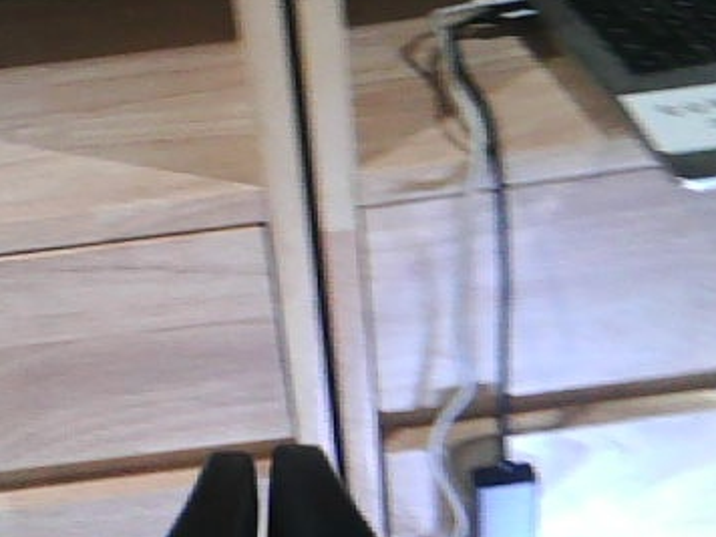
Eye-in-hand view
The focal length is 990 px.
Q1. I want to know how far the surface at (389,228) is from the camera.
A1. It's about 0.473m away.

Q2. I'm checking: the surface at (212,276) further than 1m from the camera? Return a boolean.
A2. false

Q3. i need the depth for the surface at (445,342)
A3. That's 0.517m.

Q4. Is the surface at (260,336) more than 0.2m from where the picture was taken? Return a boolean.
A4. true

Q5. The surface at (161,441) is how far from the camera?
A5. Maybe 0.522m.

